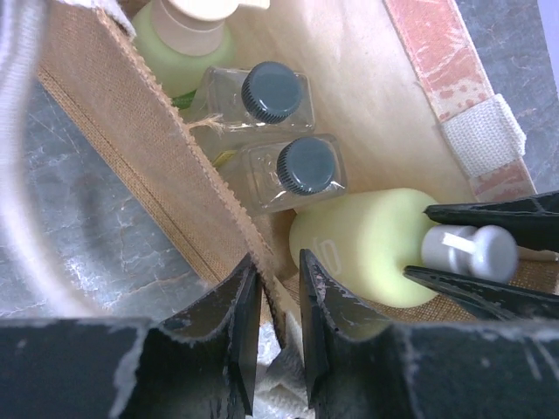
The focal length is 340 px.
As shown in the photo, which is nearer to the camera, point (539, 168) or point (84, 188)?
point (84, 188)

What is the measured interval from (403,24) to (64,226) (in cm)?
31.2

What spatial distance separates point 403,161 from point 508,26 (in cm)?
58.7

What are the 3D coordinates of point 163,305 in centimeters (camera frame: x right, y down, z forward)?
(-11.8, 9.4, 33.2)

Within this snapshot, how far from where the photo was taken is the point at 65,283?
300mm

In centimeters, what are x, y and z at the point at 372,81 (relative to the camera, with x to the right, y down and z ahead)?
(5.6, -8.1, 21.7)

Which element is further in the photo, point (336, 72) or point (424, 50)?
point (336, 72)

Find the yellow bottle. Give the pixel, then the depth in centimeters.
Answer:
[367, 249], 20.0 centimeters

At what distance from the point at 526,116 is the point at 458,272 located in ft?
1.971

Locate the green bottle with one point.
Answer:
(179,52)

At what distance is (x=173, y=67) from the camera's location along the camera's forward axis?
22.6 centimetres

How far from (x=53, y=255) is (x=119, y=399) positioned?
32.9 cm

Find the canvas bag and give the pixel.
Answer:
[130, 148]

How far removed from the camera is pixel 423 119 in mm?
211

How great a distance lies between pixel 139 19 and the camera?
0.221m

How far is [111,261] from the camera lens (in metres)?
0.316

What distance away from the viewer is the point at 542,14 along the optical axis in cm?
67.2

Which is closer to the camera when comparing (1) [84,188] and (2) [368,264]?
(2) [368,264]

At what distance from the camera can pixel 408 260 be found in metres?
0.197

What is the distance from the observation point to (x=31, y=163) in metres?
0.298
